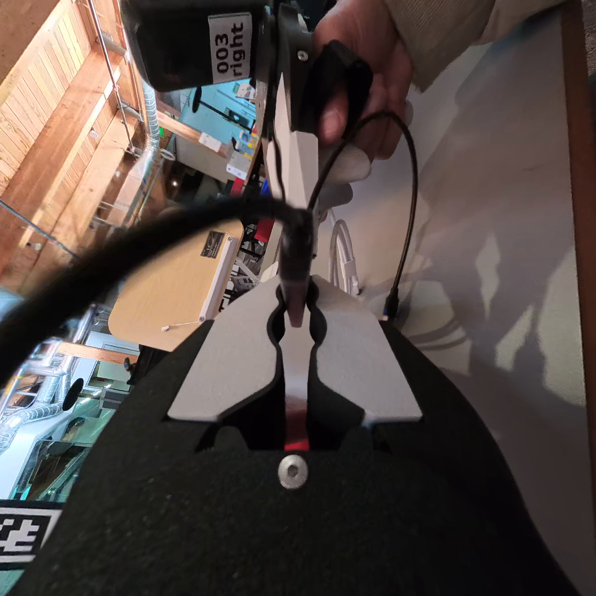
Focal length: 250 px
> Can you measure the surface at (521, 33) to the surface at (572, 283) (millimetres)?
204
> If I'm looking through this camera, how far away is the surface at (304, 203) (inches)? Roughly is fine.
5
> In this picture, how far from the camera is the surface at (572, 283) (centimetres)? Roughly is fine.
11
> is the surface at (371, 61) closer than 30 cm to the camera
Yes
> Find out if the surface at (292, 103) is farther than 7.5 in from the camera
No
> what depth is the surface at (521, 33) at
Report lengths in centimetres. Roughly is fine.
18
